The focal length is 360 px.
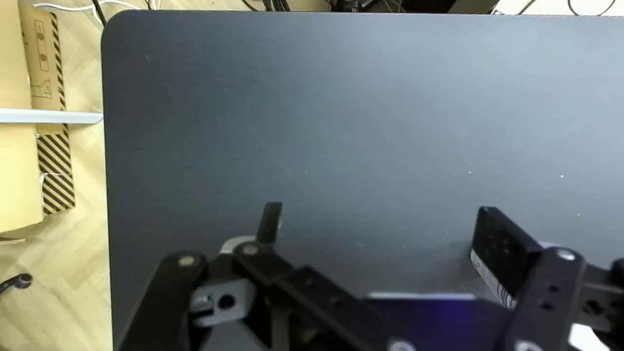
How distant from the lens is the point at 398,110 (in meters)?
0.517

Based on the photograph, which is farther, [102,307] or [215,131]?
[102,307]

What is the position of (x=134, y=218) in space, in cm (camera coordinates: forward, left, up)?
(60.6, 30.4, -6.9)

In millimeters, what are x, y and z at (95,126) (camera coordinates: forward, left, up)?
(1508, 922, 212)

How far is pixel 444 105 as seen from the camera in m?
0.507

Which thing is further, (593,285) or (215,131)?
(215,131)

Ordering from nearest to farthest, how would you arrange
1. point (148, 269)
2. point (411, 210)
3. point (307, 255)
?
point (411, 210) → point (307, 255) → point (148, 269)

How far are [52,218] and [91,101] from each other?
0.573 m

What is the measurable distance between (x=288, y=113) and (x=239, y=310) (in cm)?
44.8

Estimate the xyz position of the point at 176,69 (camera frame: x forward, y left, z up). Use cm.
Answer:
(55.5, 21.3, 16.7)

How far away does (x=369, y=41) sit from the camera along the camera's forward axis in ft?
1.665

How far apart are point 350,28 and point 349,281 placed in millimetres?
383

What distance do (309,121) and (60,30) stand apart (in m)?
1.479

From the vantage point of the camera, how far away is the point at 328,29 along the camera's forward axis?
20.21 inches

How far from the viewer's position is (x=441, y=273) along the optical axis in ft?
1.794

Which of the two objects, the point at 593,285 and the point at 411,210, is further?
the point at 411,210

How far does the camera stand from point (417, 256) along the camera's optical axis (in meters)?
0.548

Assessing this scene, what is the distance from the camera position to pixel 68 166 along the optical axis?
152.3 cm

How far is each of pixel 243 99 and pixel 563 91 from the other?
1.473 ft

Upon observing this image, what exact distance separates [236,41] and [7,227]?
1.260m

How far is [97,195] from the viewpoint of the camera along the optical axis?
5.121 ft

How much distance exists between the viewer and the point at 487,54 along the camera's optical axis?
1.601 feet

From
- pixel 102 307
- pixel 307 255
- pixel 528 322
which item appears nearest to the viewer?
pixel 528 322
